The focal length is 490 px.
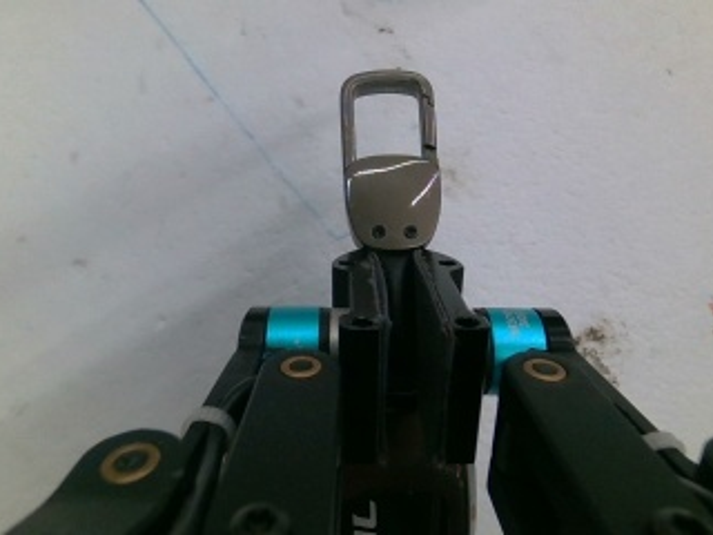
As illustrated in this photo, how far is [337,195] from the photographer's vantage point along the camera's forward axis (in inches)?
5.92

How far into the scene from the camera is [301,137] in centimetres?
15.2

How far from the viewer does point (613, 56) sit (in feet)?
0.600

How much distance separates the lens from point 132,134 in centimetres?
14.1

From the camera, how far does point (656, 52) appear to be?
18.8 cm

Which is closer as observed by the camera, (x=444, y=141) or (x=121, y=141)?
(x=121, y=141)

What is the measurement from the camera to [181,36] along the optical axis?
0.150 metres

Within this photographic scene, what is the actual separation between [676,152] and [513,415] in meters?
0.159

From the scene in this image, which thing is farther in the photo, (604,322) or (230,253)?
(604,322)

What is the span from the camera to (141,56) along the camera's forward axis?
14.6cm

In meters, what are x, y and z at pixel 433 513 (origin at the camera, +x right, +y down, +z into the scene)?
(0.014, 0.045, 0.088)

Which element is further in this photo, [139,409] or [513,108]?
[513,108]

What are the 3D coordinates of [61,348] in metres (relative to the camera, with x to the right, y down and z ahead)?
(-0.079, 0.022, 0.127)

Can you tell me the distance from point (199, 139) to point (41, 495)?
0.105 meters

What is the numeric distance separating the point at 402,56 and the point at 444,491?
13.6 cm

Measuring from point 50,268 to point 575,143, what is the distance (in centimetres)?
17.3

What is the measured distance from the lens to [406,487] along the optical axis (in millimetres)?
88

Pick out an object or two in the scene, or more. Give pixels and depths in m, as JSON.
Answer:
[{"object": "metal clasp", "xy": [391, 168], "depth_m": 0.114}, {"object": "white mat", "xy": [41, 168], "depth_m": 0.134}, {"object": "black strap", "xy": [408, 339], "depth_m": 0.104}]
